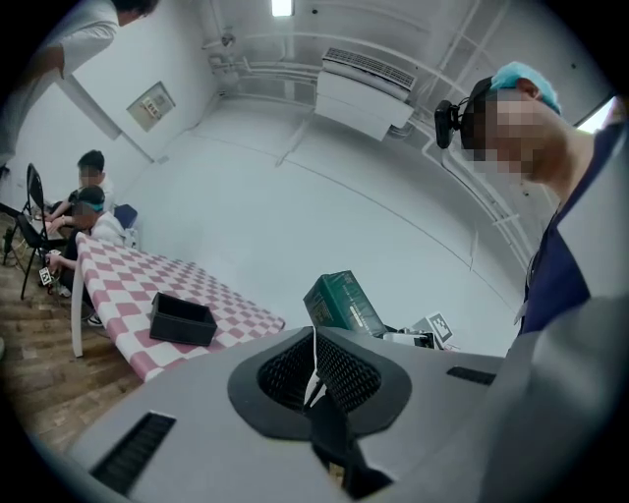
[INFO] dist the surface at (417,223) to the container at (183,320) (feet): 6
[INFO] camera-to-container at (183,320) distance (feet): 1
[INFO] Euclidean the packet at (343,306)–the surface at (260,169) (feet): 5
